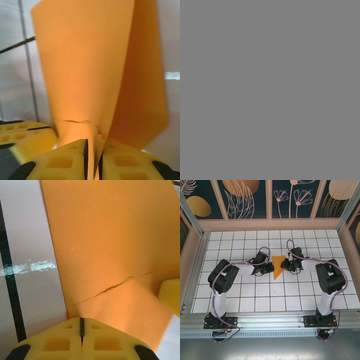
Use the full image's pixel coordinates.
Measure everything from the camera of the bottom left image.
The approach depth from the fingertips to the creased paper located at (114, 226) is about 44 mm.
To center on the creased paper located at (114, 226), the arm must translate right.
